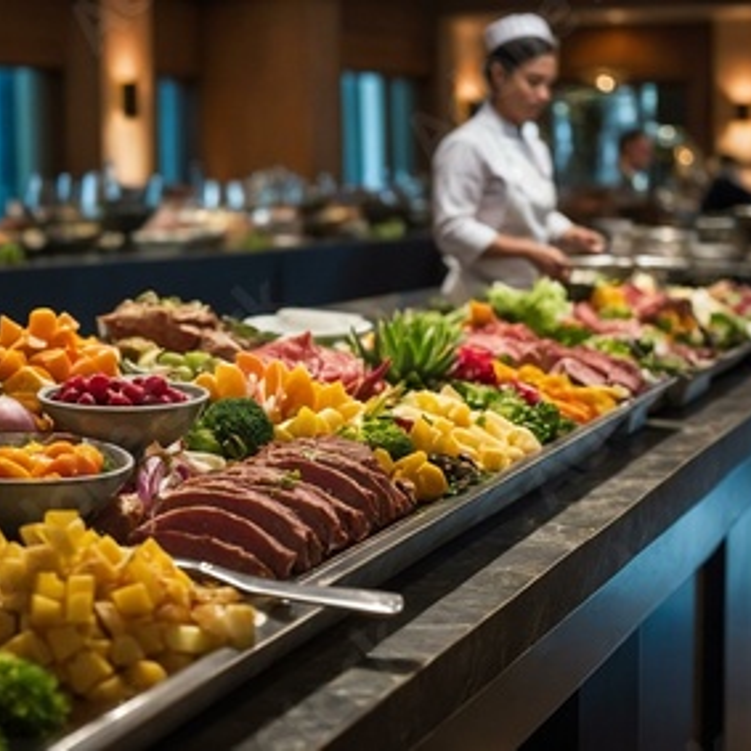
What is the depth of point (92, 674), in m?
1.508
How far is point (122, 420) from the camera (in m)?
2.271
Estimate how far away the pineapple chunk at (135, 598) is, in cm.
158.1
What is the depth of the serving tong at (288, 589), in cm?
175.4
